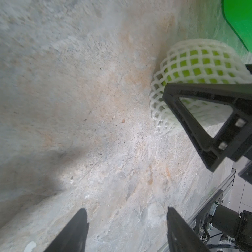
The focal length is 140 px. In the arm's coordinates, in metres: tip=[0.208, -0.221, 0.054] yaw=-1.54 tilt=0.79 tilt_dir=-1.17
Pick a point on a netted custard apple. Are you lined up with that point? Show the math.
Netted custard apple: at (194, 63)
Spot straight below the gripper: (95, 185)
Error right in the picture ≈ 0.089 m
Error up in the picture ≈ 0.102 m
Picture right, in the arm's axes = (cos(yaw), sin(yaw)) = (cos(-1.54), sin(-1.54)) = (0.031, -1.000)
Picture up, in the arm's axes = (-sin(yaw), cos(yaw)) = (1.000, 0.031)
Move = error right · picture right + error up · picture up = 0.089 · (0.031, -1.000) + 0.102 · (1.000, 0.031) = (0.105, -0.086) m
Target = tip + move = (0.208, -0.221) + (0.105, -0.086) = (0.313, -0.307) m
Distance to move = √(0.105² + (-0.086)²) = 0.136 m
Lined up (within 0.02 m)? 0.136 ≥ 0.02, so no
